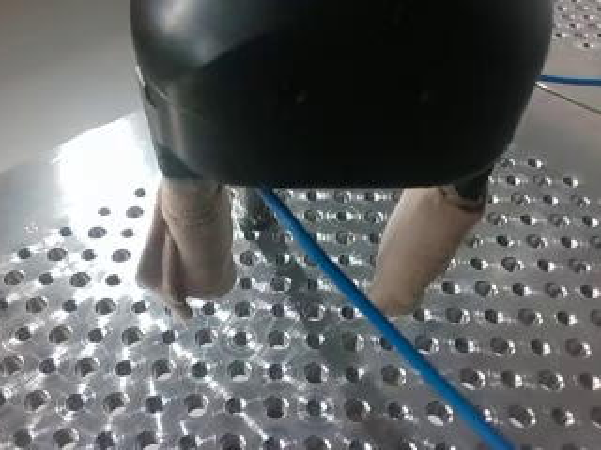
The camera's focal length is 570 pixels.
is pixel 474,405 closer than 0.081 metres to the camera
Answer:
no
Find the distance between pixel 143,312 and the camera.
Answer:
0.226 metres
Is pixel 263,267 nearer to the camera than the perforated table located at 14,374, or the other way round?
Answer:
the perforated table located at 14,374
Between pixel 335,389 and pixel 138,145, which is at greater depth?
Answer:
pixel 138,145
For pixel 521,233 and pixel 177,424, which is farther from the camera?
Answer:
pixel 521,233
Could you tell me how far apart the perforated table located at 14,374 and pixel 474,405 really are?
Answer:
0.165 metres
Quick check: how far is pixel 177,424 from pixel 138,145?
Answer:
0.163 metres
